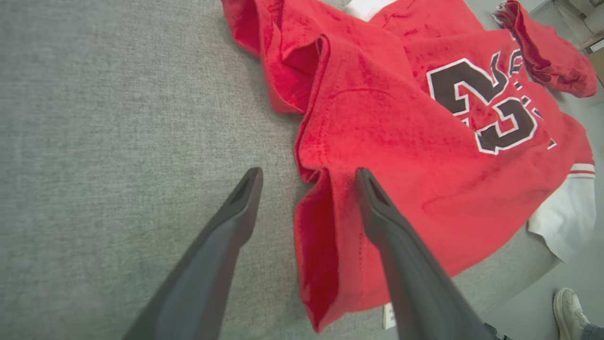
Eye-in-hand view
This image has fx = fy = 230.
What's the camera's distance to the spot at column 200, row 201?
Depth: 107 mm.
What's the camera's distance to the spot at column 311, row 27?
Depth: 142 mm.
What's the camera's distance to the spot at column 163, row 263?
Depth: 96 mm.
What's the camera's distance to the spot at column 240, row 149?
Depth: 120 mm.
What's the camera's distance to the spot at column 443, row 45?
Depth: 165 mm.
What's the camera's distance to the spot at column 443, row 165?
Depth: 159 mm.
